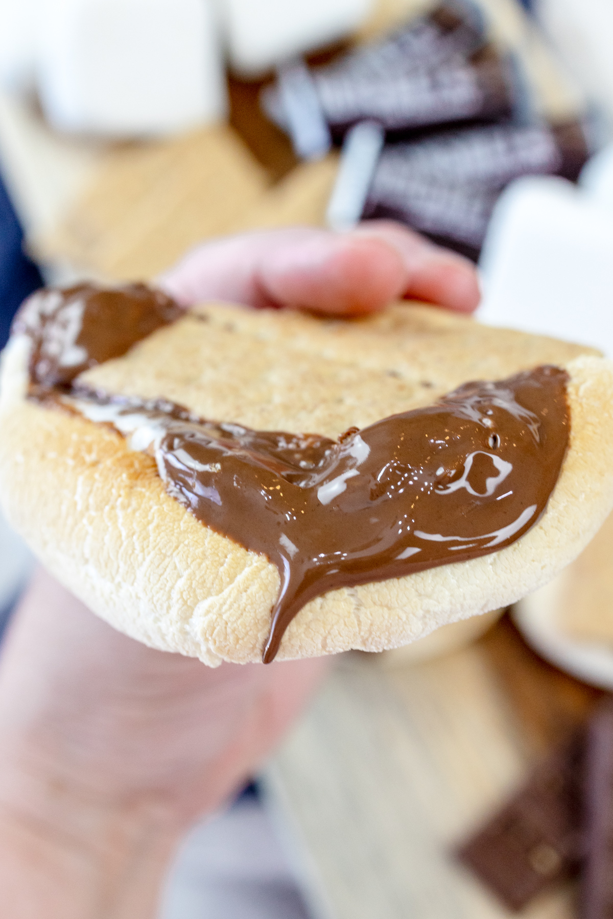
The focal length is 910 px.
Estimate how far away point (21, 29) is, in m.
0.247
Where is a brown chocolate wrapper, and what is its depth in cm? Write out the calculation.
Position in the image: (467, 176)
Edge pixels: (362, 213), (585, 138)
Size in pixels = √((585 - 362)² + (213 - 138)²) = 235 px
Physical size ≈ 6.3 cm
Depth = focal length · physical size / size in pixels = 910 · 6.3 / 235 = 24.4 cm
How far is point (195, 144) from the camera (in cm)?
26.6
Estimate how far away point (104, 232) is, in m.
0.258
